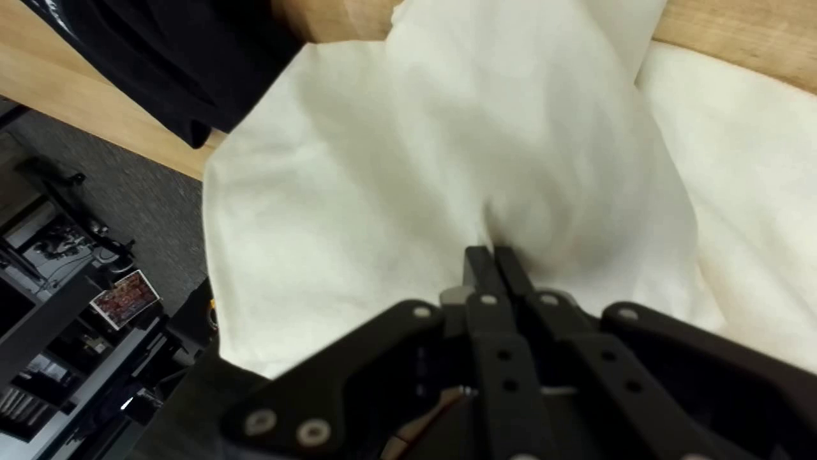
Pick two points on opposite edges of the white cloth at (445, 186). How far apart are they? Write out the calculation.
Real span ≈ 23.1 cm
Edge pixels: (204, 190), (746, 182)
Span in pixels = √((746 − 204)² + (190 − 182)²) = 542 px
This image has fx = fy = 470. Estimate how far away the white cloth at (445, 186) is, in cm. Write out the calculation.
Depth = focal length × real span ÷ span in pixels = 470 × 23.1 ÷ 542 = 20.0 cm
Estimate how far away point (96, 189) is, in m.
3.823
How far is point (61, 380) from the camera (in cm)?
466.5
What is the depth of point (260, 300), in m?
0.191
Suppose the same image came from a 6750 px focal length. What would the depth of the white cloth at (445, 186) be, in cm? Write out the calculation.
Depth = focal length × real span ÷ span in pixels = 6750 × 23.1 ÷ 542 = 287.7 cm
